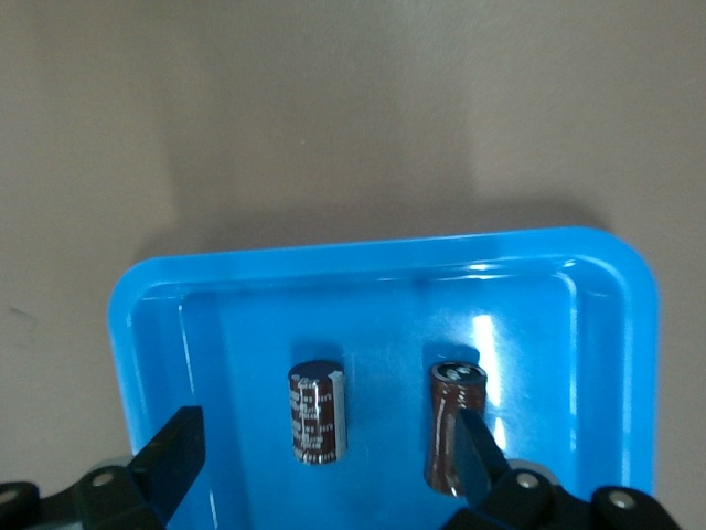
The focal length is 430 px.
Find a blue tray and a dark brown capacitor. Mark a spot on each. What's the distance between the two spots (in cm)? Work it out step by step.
Blue tray: at (555, 306), depth ~ 21.6 cm
Dark brown capacitor: at (317, 400), depth ~ 21.5 cm
Offset in the image plane ~ 13.0 cm
Depth offset = 21.6 - 21.5 = 0.1 cm
Straight-line distance = sqrt(offset in the image plane**2 + depth offset**2) = sqrt(13.0**2 + 0.1**2) = 13.0 cm
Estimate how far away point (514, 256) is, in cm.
18.7
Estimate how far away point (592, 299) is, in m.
0.20
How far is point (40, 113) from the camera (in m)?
0.24
